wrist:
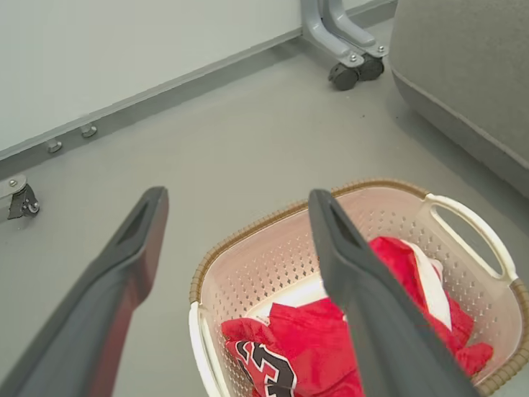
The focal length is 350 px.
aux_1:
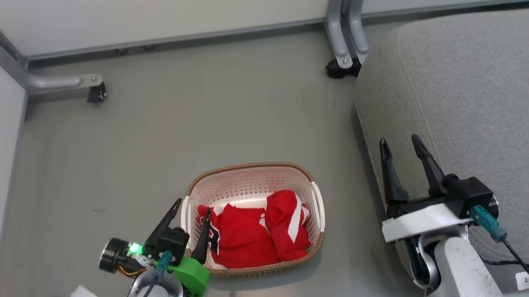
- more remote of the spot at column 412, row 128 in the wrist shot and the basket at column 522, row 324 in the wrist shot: spot at column 412, row 128 in the wrist shot
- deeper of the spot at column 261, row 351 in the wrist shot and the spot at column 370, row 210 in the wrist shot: spot at column 370, row 210 in the wrist shot
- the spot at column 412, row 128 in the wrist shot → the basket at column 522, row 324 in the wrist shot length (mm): 445
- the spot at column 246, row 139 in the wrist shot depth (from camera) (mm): 737
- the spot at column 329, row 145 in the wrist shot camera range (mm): 694
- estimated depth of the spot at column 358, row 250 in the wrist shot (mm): 84
